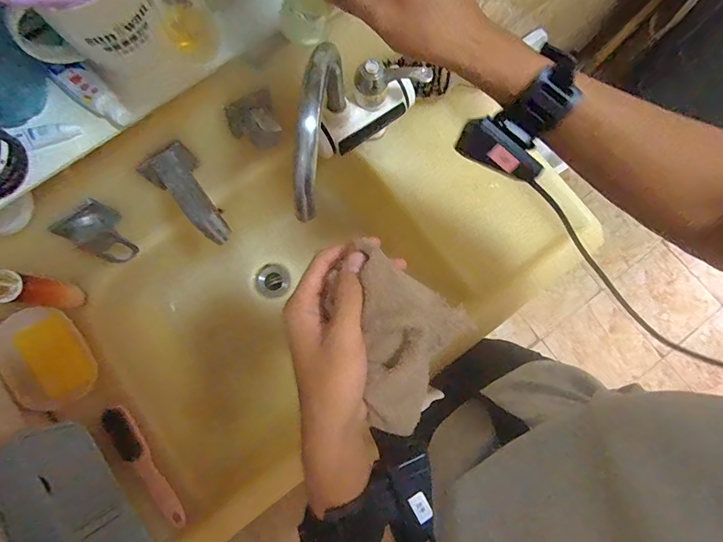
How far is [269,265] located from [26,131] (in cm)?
44.6

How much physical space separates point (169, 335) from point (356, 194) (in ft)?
1.288

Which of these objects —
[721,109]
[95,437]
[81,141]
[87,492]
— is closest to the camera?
[81,141]

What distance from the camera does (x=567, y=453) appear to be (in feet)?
1.143

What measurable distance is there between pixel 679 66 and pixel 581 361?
3.060 ft

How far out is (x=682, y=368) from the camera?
1.356 metres

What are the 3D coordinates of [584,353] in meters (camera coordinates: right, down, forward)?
(0.743, 0.274, 1.386)

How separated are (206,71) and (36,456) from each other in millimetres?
436

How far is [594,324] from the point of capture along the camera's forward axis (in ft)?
4.647

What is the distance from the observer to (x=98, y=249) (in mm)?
550

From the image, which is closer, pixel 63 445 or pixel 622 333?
pixel 63 445

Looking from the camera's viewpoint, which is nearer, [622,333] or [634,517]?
[634,517]

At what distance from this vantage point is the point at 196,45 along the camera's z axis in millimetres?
369

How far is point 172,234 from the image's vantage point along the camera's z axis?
717 mm

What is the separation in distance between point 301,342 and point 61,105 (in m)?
0.314

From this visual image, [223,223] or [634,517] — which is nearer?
[634,517]

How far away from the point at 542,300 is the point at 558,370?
990 millimetres

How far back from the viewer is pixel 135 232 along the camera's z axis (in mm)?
671

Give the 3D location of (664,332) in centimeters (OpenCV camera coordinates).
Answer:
(102.5, 20.7, 140.6)

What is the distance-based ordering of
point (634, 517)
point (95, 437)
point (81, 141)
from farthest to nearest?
point (95, 437) → point (81, 141) → point (634, 517)

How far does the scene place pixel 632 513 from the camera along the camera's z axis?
25.5cm

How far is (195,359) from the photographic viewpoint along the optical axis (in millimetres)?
711

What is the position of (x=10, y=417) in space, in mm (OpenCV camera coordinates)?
(-425, 178, 505)
